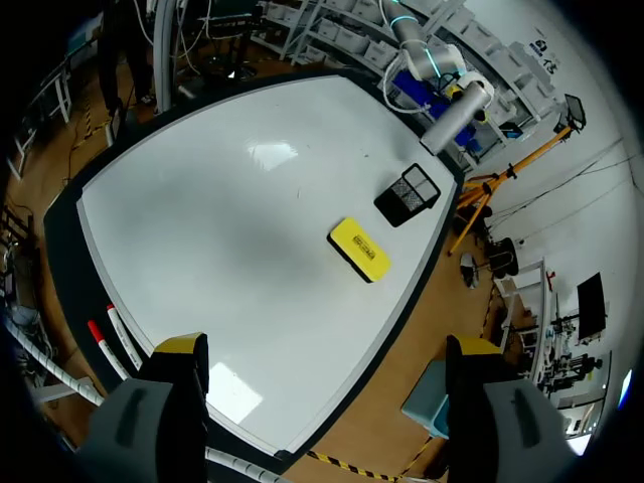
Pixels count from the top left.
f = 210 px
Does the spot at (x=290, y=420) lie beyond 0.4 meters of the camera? no
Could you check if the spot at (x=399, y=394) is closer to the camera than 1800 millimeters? yes
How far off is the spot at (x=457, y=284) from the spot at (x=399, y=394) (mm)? Somewhere around 1096 millimeters.
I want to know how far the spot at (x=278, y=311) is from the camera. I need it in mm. Estimated at 276 millimeters.
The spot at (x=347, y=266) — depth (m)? Approximately 0.343 meters.
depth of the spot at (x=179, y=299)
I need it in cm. Maybe 22.7 centimeters.
